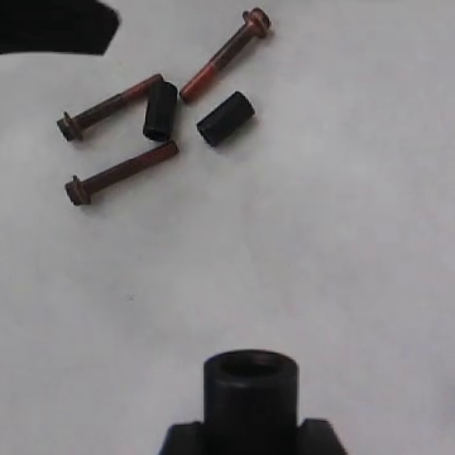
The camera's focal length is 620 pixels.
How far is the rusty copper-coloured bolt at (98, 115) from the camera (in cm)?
40.4
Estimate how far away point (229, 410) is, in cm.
10.7
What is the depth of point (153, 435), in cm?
35.5
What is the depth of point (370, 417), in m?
0.34
